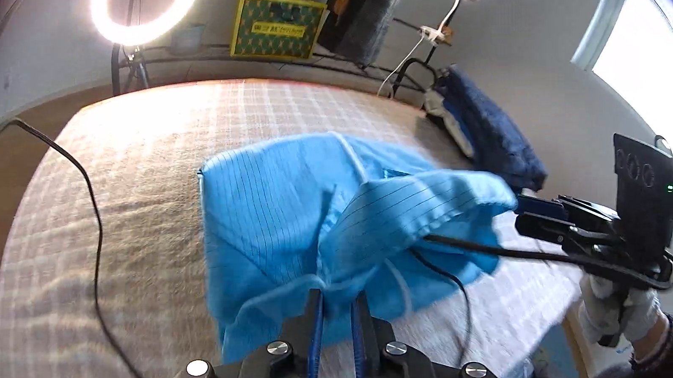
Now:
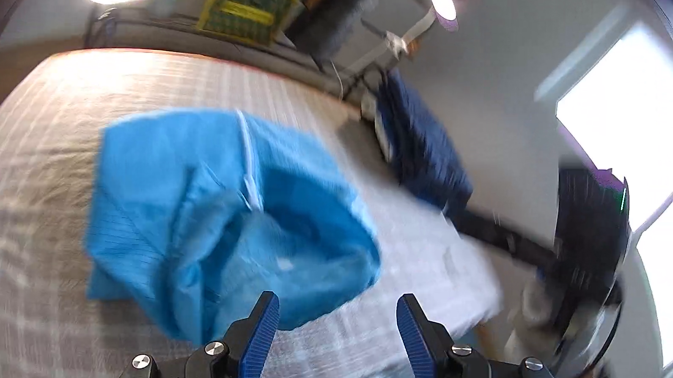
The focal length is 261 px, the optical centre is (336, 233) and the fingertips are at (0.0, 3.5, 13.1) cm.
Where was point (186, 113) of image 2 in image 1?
[287, 141]
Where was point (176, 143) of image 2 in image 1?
[290, 173]
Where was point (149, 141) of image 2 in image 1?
[260, 175]
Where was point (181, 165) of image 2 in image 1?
[315, 191]
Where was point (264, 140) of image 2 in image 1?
[371, 158]
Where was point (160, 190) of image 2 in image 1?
[292, 225]
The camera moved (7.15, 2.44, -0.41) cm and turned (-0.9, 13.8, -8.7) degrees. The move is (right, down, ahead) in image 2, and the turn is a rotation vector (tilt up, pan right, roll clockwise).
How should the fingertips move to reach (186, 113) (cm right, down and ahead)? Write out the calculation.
Match in image 1: (287, 141)
Lens distortion: too large to triangulate
Estimated depth ≈ 21.8 cm
Right of the camera ≈ -15.7 cm
Down from the camera ≈ -12.6 cm
Offset = (right, down, depth) - fingertips = (-15.7, -12.6, 21.8) - (0.0, 3.5, 13.1) = (-15.7, -16.1, 8.7) cm
Between the fingers? no
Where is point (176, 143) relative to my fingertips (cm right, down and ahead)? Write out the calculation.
Match in image 1: (290, 173)
Lens distortion: too large to triangulate
Estimated depth ≈ 20.0 cm
Right of the camera ≈ -15.0 cm
Down from the camera ≈ -8.5 cm
Offset = (right, down, depth) - fingertips = (-15.0, -8.5, 20.0) - (0.0, 3.5, 13.1) = (-15.0, -12.0, 6.9) cm
Between the fingers? no
